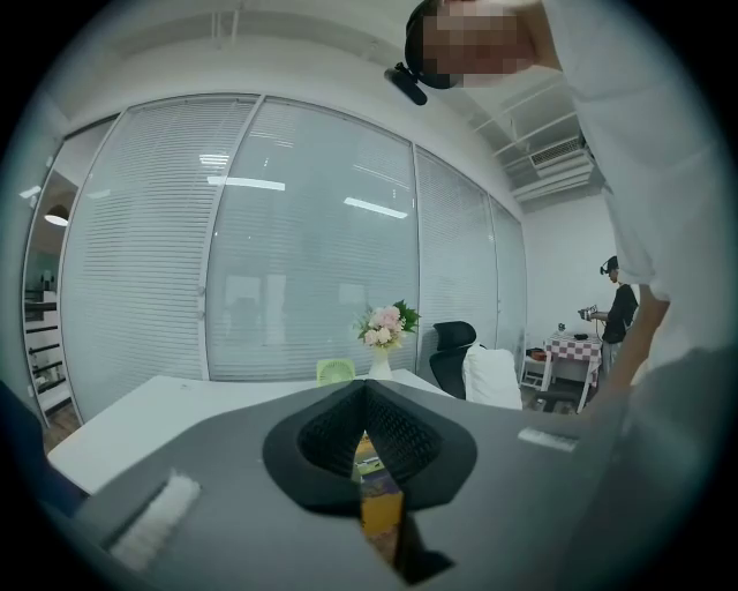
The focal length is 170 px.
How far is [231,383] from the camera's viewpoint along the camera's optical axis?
55.2cm

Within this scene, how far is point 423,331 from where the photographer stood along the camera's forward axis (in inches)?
40.98

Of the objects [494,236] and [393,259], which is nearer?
[393,259]

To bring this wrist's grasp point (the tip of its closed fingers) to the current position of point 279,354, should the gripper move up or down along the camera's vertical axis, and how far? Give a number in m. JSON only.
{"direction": "down", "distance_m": 0.212}

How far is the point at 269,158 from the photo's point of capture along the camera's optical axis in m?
0.66

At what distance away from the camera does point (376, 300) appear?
0.90 metres

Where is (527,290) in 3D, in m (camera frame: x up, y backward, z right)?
(0.050, -1.944, 2.215)

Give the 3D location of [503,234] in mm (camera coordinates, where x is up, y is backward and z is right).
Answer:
(679, -1655, 1539)

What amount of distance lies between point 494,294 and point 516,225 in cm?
134.1

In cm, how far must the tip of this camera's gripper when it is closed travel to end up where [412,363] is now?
99.0

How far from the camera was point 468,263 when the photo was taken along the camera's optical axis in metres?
1.28

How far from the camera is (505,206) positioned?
5.780 ft

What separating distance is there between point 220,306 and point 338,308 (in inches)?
20.17

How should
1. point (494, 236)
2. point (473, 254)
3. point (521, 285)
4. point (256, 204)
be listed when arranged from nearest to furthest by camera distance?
point (256, 204)
point (473, 254)
point (494, 236)
point (521, 285)

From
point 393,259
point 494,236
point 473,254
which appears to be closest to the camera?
point 393,259

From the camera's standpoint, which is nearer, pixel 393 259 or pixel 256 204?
pixel 256 204

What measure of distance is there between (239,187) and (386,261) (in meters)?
0.82

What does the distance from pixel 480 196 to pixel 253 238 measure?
6.494 ft

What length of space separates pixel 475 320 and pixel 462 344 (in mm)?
437

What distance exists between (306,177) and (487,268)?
159.7cm

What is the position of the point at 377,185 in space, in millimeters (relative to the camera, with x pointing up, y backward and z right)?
(641, -928, 49)

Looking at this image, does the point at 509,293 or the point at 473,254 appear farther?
the point at 509,293

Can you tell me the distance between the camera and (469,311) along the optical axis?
1270 millimetres

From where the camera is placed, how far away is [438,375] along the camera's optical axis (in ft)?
2.71

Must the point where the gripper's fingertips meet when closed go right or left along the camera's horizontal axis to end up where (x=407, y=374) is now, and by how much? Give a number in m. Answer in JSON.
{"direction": "right", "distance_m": 0.190}

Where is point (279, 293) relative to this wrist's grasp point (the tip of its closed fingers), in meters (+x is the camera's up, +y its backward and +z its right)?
(0.054, -0.585, -0.391)

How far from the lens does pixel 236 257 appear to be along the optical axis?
61.7 centimetres
